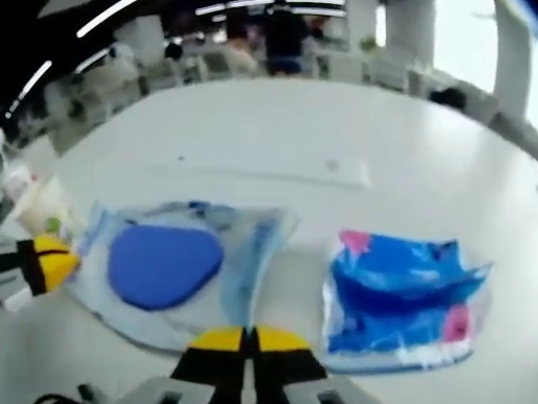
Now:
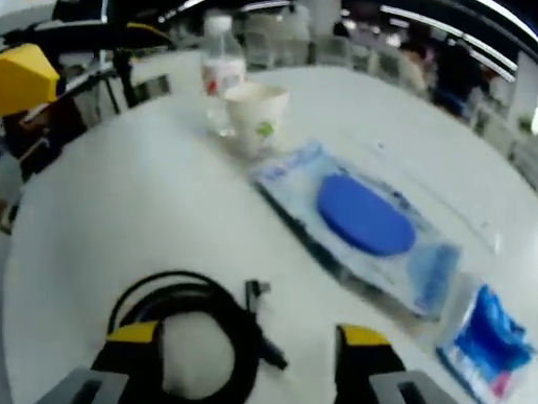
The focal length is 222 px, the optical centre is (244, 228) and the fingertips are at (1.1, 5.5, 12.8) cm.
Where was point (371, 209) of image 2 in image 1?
[161, 249]
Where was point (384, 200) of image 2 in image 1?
[174, 228]
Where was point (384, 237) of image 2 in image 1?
[179, 276]
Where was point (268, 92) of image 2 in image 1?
[40, 187]
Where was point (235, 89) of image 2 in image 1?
[24, 197]
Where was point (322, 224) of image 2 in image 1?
[119, 304]
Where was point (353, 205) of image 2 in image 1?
[141, 260]
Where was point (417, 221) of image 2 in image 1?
[218, 222]
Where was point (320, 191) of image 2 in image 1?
[110, 264]
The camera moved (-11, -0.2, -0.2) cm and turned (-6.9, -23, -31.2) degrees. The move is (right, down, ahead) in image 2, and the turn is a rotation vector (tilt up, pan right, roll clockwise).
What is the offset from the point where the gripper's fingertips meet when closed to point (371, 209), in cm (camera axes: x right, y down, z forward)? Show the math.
Same point in image 1: (161, 249)
Lens distortion: too large to triangulate
Depth by eye ≈ 18.0 cm
Right of the camera ≈ 11.6 cm
Down from the camera ≈ -1.8 cm
Offset = (right, down, depth) - fingertips = (11.6, -1.8, 18.0) - (1.1, 5.5, 12.8) = (10.5, -7.3, 5.2) cm
Between the fingers? no
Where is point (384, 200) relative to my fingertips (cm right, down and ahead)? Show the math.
Same point in image 1: (174, 228)
Lens distortion: too large to triangulate
Depth by eye ≈ 18.8 cm
Right of the camera ≈ 13.8 cm
Down from the camera ≈ -2.7 cm
Offset = (right, down, depth) - fingertips = (13.8, -2.7, 18.8) - (1.1, 5.5, 12.8) = (12.7, -8.2, 6.0) cm
Between the fingers? no
